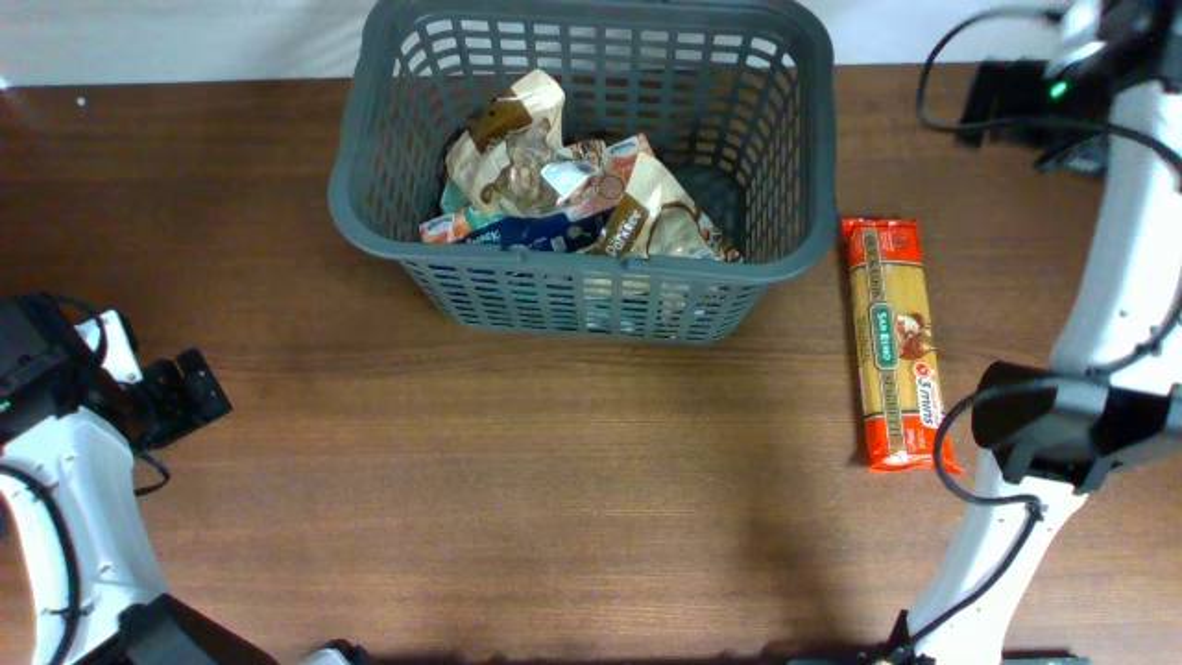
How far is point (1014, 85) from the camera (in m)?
0.653
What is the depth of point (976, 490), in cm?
63.3
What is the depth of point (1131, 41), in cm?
49.0
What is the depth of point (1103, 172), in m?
0.660
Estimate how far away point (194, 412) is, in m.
0.721
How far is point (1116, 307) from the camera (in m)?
0.495
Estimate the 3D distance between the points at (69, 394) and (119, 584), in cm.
15.8
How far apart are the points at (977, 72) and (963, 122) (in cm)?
4.0
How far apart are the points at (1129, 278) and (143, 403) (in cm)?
69.9
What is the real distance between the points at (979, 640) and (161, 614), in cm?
57.4
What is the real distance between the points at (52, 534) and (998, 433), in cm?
58.1
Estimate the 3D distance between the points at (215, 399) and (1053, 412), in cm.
65.4
